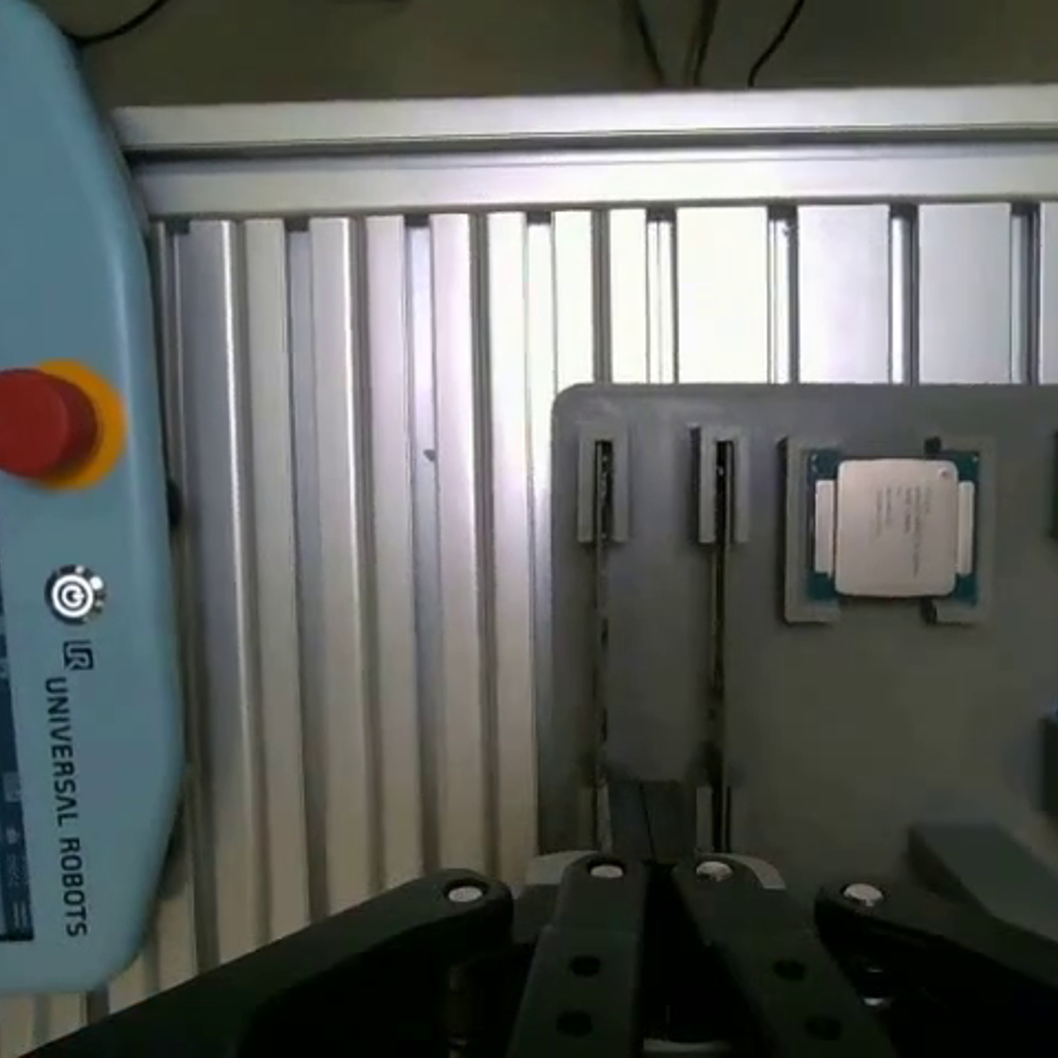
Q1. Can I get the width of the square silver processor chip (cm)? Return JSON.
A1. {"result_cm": 3.8}

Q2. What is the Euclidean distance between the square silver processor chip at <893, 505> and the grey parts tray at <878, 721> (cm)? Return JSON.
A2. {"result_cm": 7.2}

